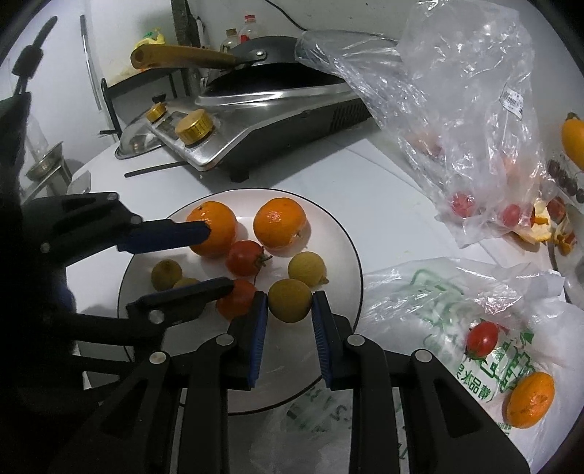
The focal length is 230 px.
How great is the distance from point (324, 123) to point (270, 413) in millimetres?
325

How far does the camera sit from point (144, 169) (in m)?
0.327

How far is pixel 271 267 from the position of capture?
0.550 feet

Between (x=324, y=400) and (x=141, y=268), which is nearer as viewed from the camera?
(x=324, y=400)

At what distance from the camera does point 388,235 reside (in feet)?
0.629

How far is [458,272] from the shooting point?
0.107 metres

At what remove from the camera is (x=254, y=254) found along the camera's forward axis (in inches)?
5.92

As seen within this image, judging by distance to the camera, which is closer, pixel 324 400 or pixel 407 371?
pixel 407 371

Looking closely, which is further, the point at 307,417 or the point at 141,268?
the point at 141,268

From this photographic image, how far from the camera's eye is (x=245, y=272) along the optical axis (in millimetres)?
150

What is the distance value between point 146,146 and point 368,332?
0.570 m

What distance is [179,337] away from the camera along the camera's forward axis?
5.27 inches

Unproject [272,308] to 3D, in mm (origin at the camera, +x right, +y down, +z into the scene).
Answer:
(-8, 37, 114)

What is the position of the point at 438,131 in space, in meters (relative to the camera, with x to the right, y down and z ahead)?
(0.163, -0.116, 0.183)

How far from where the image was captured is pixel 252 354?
7.4cm

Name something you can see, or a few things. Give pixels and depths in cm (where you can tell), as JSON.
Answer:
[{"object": "clear plastic bag", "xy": [456, 109]}, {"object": "white plate", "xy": [350, 248], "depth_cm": 14.4}, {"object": "orange", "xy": [531, 405]}, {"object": "steel cooker", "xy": [263, 124], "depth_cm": 19.0}, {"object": "white printed bag", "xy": [475, 328]}]

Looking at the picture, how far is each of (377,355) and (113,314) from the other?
0.212 metres

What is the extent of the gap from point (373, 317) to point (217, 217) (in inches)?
5.14
